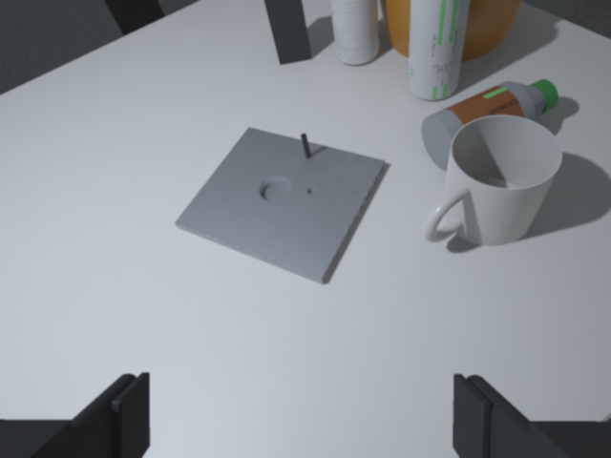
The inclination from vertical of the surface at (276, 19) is 0 deg.
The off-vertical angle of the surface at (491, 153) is 1 deg.
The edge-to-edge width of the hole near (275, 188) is 33 millimeters.
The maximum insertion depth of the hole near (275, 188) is 8 millimeters.
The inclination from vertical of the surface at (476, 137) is 0 deg.
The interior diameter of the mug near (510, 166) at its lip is 73 millimeters.
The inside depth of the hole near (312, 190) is 4 millimeters.
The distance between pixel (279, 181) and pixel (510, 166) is 215 millimeters.
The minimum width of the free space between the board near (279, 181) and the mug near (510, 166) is 65 millimeters.
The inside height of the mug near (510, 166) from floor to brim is 72 millimeters.
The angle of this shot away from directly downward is 36 deg.
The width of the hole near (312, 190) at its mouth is 9 millimeters.
